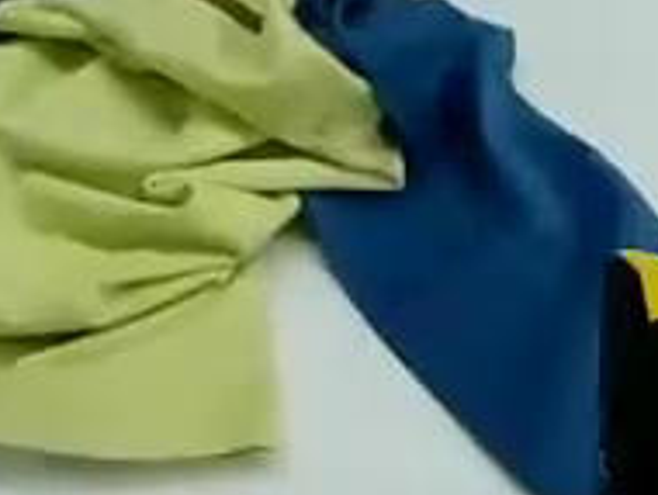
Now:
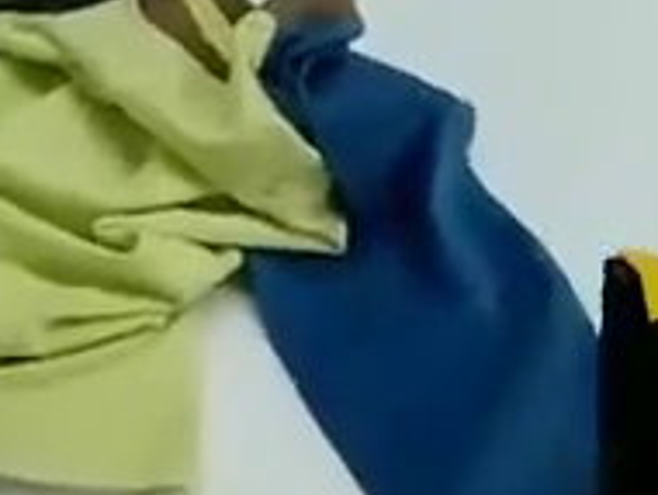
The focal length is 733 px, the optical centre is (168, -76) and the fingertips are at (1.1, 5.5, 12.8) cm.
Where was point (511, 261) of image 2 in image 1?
[574, 176]
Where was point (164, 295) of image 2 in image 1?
[224, 249]
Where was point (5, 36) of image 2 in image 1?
[28, 18]
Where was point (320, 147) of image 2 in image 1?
[366, 76]
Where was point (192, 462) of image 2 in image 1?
[271, 417]
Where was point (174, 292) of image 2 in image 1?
[234, 244]
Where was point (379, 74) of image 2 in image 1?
[412, 7]
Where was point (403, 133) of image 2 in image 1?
[444, 61]
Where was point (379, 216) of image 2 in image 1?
[432, 147]
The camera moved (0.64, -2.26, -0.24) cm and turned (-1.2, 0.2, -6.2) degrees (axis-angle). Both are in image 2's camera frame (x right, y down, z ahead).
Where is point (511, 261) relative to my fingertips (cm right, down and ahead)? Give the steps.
Match in image 1: (574, 176)
Lens distortion: too large to triangulate
Depth ≈ 21.4 cm
Right of the camera ≈ 11.8 cm
Down from the camera ≈ 11.7 cm
Offset = (right, down, depth) - fingertips = (11.8, 11.7, 21.4) - (1.1, 5.5, 12.8) = (10.7, 6.2, 8.6) cm
Would closing now pinch that exact spot? no
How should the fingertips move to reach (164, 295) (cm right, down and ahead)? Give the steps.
Match in image 1: (224, 249)
Lens distortion: too large to triangulate
Depth ≈ 20.8 cm
Right of the camera ≈ -0.1 cm
Down from the camera ≈ 11.6 cm
Offset = (right, down, depth) - fingertips = (-0.1, 11.6, 20.8) - (1.1, 5.5, 12.8) = (-1.2, 6.1, 8.0) cm
Would closing now pinch that exact spot? no
